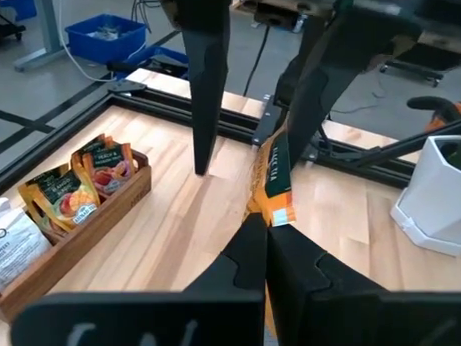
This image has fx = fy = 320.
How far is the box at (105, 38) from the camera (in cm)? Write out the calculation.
True size ≈ 63.7 cm
Opposite edges: (70, 47), (145, 29)
Size in the image = √((145 − 70)² + (47 − 29)²) = 77 px
Depth = focal length × true size ÷ size in the image = 320 × 63.7 ÷ 77 = 264.7 cm
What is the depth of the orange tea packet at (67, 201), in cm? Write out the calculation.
True size ≈ 6.1 cm
Opposite edges: (57, 178), (78, 224)
Size in the image = √((78 − 57)² + (224 − 178)²) = 51 px
Depth = focal length × true size ÷ size in the image = 320 × 6.1 ÷ 51 = 38.3 cm
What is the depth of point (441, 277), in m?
0.465
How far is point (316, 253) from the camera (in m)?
0.074
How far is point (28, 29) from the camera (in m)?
2.978
